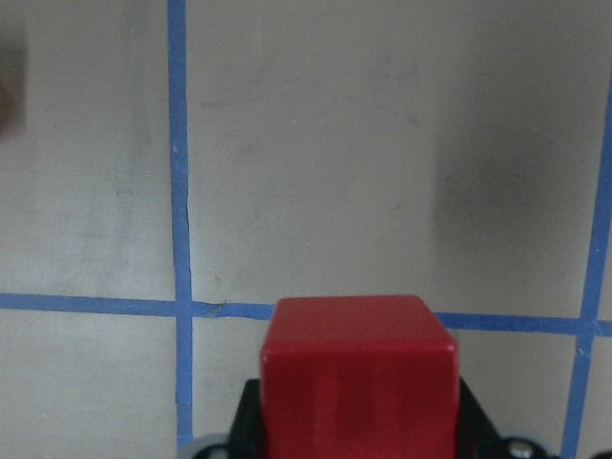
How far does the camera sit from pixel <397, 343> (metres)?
0.130 metres

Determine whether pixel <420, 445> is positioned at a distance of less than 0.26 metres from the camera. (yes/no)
yes

